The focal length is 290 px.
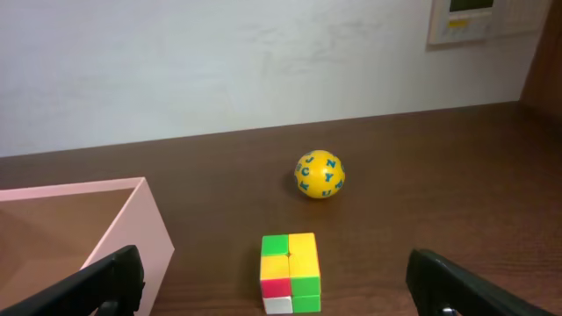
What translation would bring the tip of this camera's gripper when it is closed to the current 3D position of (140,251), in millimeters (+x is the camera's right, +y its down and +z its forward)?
(-125, 51, 161)

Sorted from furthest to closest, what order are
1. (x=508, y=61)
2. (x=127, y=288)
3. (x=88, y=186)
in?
(x=508, y=61) → (x=88, y=186) → (x=127, y=288)

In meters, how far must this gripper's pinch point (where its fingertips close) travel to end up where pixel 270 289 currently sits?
0.160

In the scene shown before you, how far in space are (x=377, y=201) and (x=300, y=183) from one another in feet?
0.347

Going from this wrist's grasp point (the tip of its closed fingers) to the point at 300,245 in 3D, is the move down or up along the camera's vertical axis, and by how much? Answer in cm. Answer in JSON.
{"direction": "down", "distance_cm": 4.5}

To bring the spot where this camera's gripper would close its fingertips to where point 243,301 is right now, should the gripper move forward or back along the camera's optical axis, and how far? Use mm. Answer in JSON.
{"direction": "forward", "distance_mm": 174}

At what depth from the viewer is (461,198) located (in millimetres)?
367

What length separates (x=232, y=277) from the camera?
0.294m

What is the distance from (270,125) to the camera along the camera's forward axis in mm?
629

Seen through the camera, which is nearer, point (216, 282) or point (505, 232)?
point (216, 282)

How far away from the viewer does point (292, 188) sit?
0.423 meters

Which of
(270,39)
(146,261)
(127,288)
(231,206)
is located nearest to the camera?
(127,288)

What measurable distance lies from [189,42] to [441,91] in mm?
531

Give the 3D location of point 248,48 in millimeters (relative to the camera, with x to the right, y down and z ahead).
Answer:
(-59, -209, 548)

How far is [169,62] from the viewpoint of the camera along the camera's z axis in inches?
21.81

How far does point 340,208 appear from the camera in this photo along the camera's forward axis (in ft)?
1.225

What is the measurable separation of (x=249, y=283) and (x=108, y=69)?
503 millimetres

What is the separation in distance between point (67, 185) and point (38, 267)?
12.7 centimetres

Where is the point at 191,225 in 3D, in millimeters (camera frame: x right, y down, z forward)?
(-113, 89, 371)

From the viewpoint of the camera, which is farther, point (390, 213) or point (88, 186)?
point (390, 213)

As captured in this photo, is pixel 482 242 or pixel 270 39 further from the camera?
pixel 270 39

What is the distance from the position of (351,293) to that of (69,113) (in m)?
0.643

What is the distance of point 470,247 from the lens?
0.976 feet

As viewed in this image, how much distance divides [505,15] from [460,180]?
0.379m

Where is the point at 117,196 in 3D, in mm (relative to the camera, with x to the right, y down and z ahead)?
(-165, 40, 290)

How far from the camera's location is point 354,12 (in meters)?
0.526

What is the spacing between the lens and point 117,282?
0.080 meters
